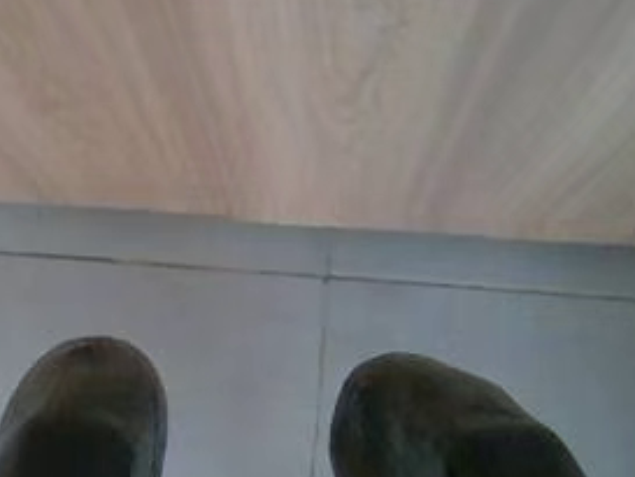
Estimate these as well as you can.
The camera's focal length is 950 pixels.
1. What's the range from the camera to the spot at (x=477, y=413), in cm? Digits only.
7.8
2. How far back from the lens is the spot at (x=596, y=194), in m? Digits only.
0.565
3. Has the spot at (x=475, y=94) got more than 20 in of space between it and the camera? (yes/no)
No.
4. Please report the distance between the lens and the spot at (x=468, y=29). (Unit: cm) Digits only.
37.6
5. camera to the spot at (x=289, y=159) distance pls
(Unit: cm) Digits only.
53.3
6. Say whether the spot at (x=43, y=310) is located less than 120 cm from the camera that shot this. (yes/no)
Yes.
